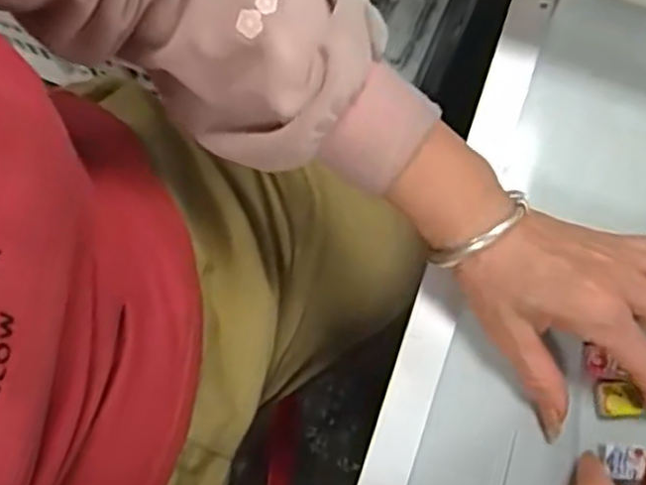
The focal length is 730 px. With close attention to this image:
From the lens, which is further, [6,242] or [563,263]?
[563,263]

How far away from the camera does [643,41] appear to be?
1.406 ft

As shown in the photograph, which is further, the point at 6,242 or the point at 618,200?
the point at 618,200

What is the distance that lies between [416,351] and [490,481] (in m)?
0.077

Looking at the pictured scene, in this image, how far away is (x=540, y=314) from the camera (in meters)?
0.343

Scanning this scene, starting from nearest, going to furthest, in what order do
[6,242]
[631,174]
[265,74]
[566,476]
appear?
[6,242]
[265,74]
[566,476]
[631,174]

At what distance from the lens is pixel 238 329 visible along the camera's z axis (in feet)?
1.449

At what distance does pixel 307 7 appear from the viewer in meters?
0.328

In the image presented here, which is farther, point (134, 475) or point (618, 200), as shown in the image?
point (618, 200)

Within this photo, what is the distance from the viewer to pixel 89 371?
318 millimetres

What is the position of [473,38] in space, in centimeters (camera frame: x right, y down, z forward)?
(19.6, -26.5, 94.7)

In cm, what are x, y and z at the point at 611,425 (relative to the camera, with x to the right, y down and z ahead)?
(15.2, 9.7, 37.5)

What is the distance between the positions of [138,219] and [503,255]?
0.611ft

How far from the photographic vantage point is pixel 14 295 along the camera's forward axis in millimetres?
248

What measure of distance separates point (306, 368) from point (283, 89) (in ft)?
0.884

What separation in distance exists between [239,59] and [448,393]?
0.201 metres

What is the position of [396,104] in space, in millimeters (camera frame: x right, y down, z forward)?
(35, -64, 339)

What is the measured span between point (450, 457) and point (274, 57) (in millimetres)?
221

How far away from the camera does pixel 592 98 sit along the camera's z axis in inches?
16.44

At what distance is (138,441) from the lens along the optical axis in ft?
1.134

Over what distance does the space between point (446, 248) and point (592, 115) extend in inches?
5.42

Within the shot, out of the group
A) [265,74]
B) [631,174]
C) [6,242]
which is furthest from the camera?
[631,174]

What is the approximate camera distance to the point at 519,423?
378mm
